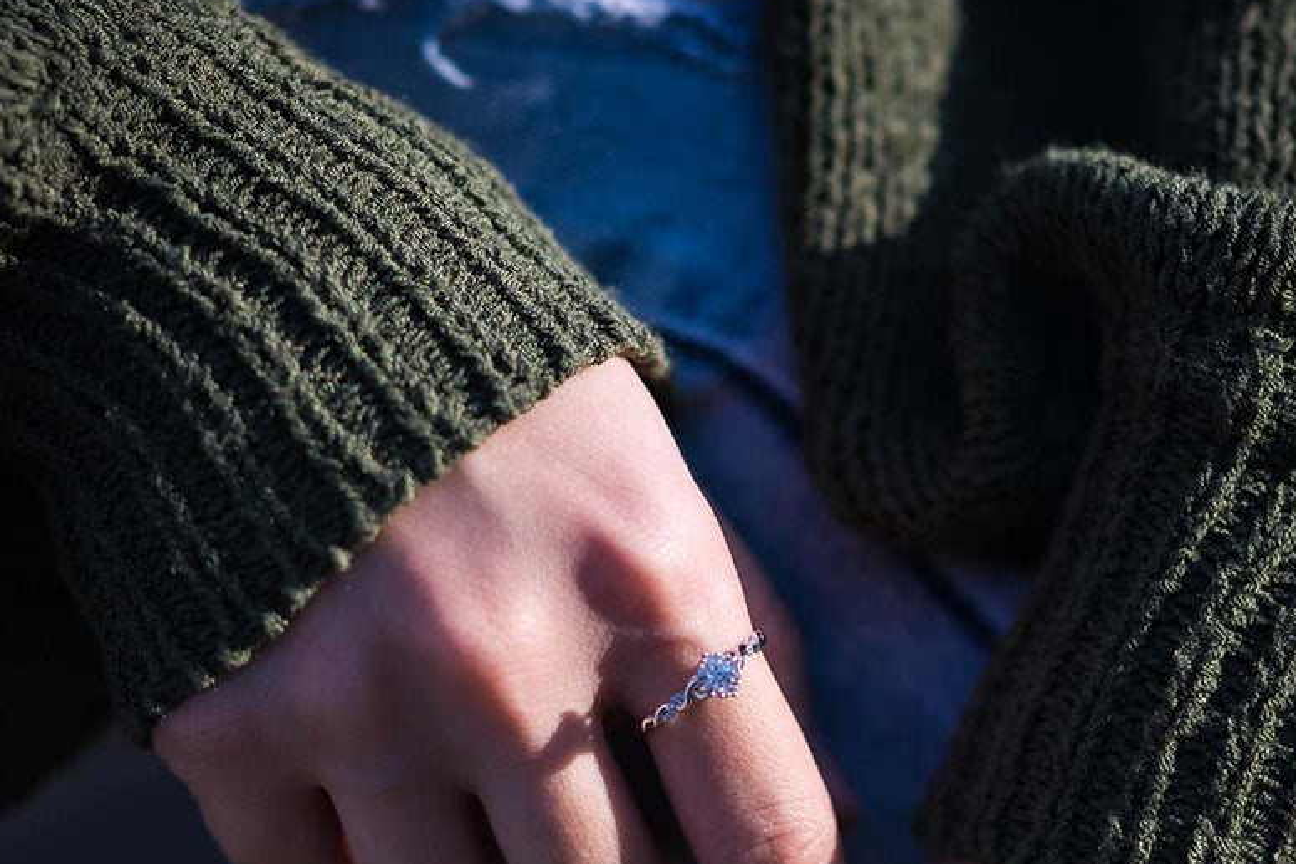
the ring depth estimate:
290 mm
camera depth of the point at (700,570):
290 mm
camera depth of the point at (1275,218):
296 mm
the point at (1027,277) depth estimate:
325 mm
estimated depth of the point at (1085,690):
302 mm
